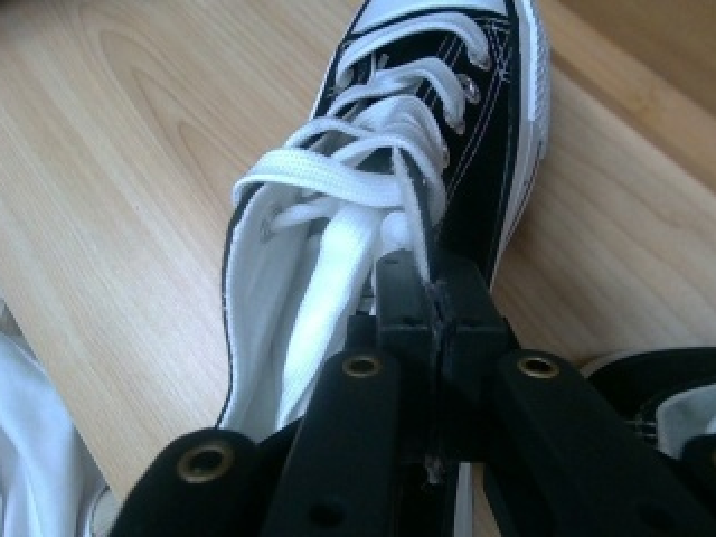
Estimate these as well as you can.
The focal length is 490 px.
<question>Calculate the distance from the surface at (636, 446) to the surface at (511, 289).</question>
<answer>154 millimetres.</answer>
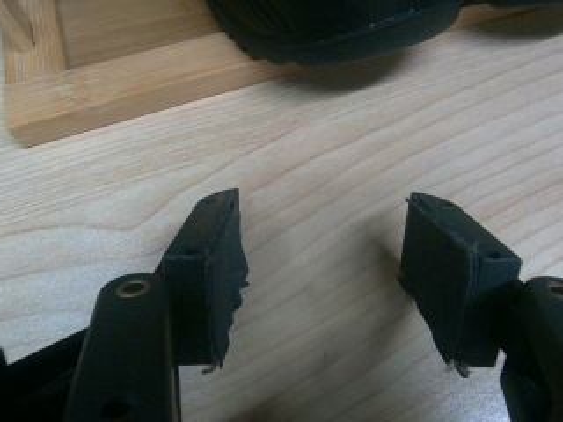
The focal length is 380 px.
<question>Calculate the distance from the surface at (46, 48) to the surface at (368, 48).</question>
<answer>114 millimetres.</answer>
